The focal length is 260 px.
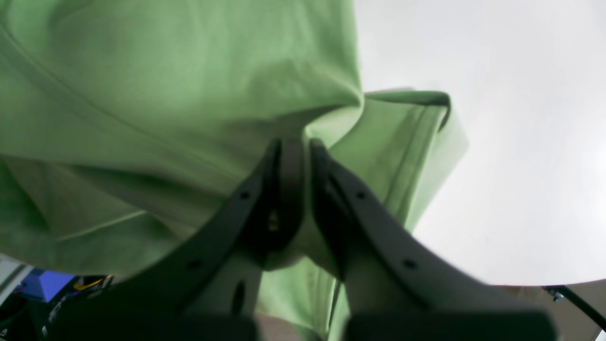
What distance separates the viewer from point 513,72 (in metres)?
0.15

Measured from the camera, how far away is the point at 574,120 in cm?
16.9

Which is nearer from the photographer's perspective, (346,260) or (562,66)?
(346,260)

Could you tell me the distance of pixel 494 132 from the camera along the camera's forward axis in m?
0.17

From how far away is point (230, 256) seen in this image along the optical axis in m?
0.06

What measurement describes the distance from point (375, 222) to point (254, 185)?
0.04 metres

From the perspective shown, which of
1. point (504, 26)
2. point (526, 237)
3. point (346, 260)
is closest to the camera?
point (346, 260)

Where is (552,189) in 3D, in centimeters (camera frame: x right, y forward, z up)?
(18.3, 18.8, -1.3)

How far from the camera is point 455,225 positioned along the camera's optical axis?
0.19 m

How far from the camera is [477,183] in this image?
0.582 feet

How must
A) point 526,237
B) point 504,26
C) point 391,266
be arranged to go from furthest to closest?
point 526,237 → point 504,26 → point 391,266

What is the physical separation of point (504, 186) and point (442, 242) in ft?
0.19

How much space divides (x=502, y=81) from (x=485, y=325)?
0.17 meters

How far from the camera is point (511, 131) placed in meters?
0.17

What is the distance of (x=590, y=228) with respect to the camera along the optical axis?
21.1cm

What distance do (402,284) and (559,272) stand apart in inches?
10.94

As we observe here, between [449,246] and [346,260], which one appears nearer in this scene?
[346,260]

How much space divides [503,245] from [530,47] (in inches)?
5.64

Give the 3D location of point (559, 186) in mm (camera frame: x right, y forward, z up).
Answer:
(189, 189, -12)

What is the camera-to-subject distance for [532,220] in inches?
7.77

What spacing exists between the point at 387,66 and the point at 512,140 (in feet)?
0.32

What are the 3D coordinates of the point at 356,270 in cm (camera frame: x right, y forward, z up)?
(1.5, 7.6, -2.9)

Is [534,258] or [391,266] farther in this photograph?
[534,258]
